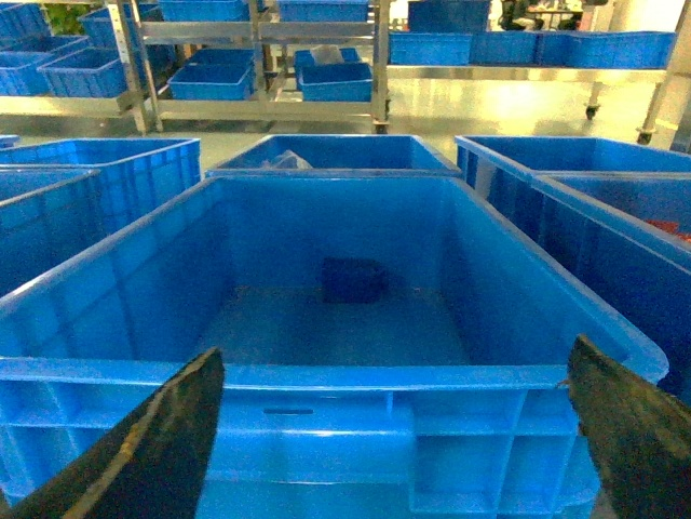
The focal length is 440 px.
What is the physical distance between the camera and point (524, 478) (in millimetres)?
201

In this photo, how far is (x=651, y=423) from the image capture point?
0.076 m

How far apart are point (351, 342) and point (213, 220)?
0.223m

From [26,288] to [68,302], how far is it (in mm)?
28

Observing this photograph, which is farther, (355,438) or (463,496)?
(463,496)

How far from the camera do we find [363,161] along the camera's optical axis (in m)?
1.004

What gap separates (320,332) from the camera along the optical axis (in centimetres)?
51.2

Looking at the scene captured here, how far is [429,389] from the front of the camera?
0.170 m

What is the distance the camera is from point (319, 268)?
60.2cm

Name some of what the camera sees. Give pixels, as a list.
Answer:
- large blue crate [325, 373]

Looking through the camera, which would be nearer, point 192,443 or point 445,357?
point 192,443

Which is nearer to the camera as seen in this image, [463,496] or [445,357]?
[463,496]

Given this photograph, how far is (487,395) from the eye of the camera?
0.177 meters

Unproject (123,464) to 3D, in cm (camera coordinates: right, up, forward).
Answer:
(-3.6, -3.0, 6.7)

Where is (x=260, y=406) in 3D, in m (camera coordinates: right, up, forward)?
(-0.037, -0.055, 0.174)

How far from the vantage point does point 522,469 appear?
7.82 inches

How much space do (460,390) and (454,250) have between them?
1.167ft

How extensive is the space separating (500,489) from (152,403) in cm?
17.4
